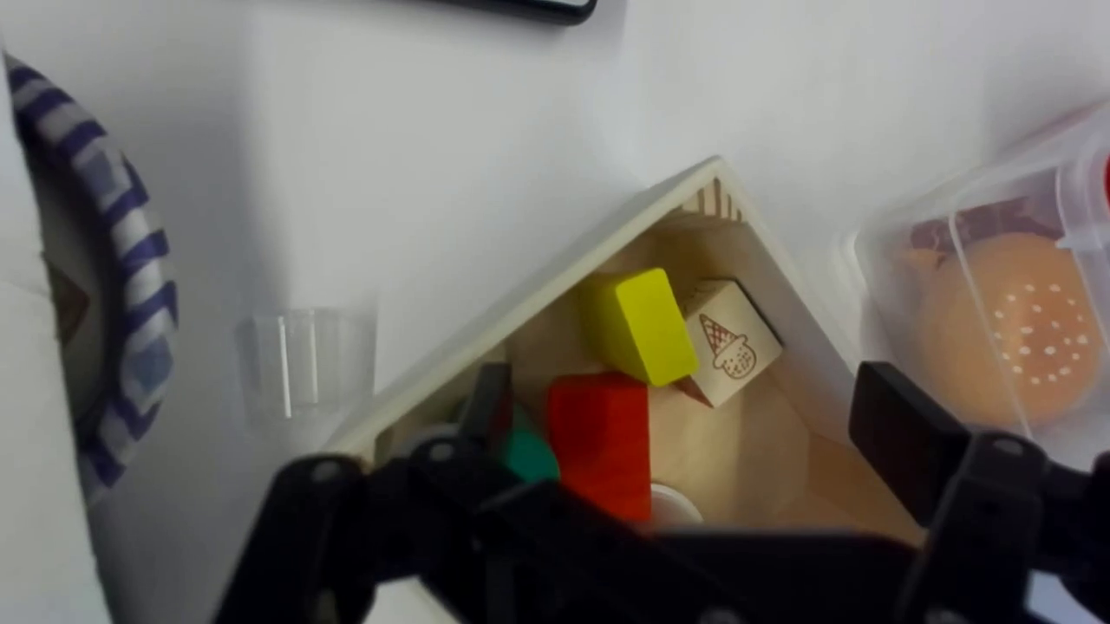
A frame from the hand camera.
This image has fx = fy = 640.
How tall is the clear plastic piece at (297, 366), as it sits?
1.8 cm

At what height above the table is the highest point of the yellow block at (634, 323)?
6.0 cm

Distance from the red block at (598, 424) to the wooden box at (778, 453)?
8.5 cm

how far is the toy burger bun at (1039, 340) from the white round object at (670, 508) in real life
14.0 cm

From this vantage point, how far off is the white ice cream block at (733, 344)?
20.6 cm

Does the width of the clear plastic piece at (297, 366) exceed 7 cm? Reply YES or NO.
NO

